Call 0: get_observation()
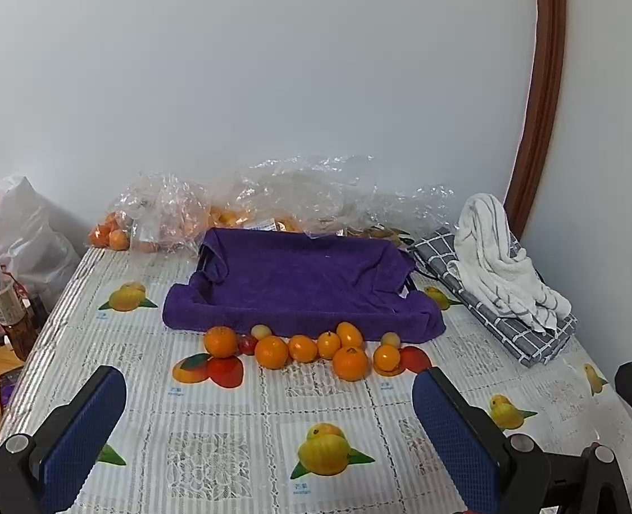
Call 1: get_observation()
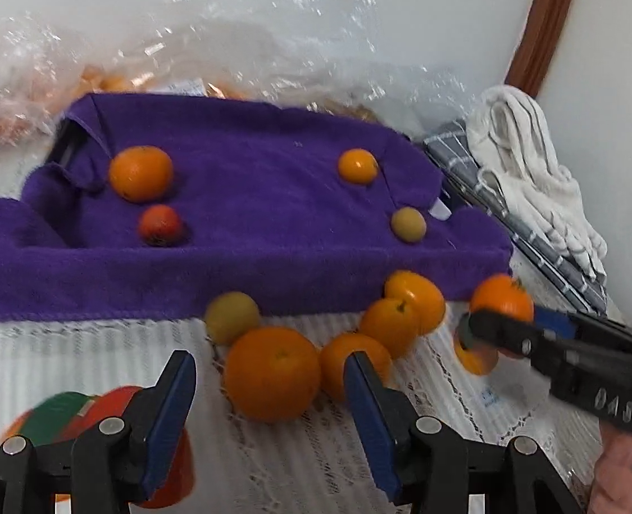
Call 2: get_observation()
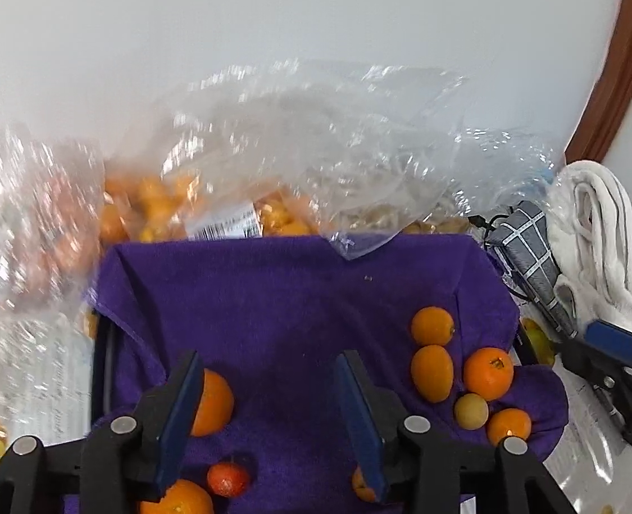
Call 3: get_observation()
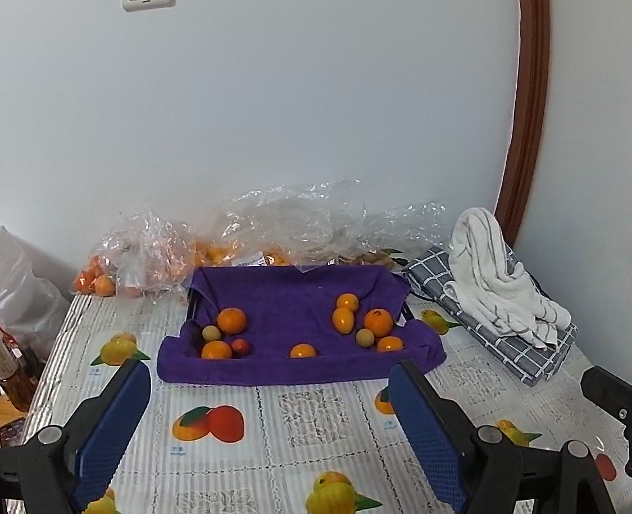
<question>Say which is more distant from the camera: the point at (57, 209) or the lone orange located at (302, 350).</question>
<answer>point at (57, 209)</answer>
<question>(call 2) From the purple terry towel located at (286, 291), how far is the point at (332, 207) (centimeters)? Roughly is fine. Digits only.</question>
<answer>8</answer>
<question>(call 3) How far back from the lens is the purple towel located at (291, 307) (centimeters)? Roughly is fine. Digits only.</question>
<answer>54</answer>
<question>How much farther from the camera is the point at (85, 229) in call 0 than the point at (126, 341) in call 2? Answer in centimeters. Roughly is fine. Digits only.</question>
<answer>44</answer>
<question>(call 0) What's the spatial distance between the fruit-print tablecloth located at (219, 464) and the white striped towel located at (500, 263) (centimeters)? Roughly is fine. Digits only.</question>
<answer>50</answer>
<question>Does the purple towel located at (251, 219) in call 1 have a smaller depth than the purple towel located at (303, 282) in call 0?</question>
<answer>Yes</answer>
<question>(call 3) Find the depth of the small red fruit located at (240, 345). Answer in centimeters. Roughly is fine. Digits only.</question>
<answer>43</answer>
